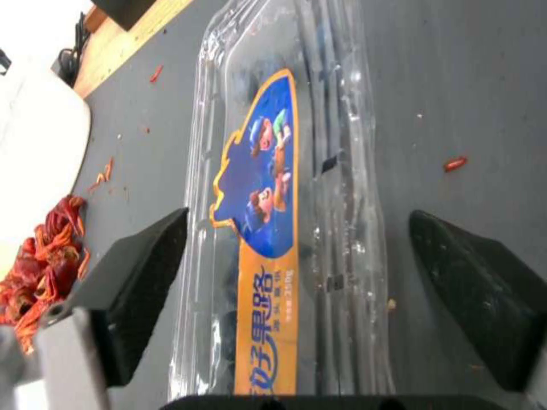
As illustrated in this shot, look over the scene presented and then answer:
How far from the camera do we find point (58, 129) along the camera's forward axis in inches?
14.48

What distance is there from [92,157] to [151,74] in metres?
0.130

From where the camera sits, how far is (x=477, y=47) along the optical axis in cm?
12.4

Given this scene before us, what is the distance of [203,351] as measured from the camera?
0.561 feet

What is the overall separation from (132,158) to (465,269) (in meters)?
0.315

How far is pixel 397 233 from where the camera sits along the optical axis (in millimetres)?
123

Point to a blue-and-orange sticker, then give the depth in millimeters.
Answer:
(265, 227), 124 millimeters

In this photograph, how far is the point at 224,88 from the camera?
9.11 inches

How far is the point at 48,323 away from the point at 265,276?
7.3cm

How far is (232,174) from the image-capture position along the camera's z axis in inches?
5.80

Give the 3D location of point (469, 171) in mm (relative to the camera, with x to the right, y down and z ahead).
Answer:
(80, -11, 114)

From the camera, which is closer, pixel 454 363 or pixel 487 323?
pixel 487 323

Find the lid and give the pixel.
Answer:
(296,188)

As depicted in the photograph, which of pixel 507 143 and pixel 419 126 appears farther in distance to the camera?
pixel 419 126

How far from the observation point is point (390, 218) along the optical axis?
12.7 cm

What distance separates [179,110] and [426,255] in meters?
0.241

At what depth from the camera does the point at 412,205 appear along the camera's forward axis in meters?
0.123

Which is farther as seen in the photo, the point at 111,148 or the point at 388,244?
the point at 111,148

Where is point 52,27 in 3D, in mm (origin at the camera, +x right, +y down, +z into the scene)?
(-532, -322, 655)
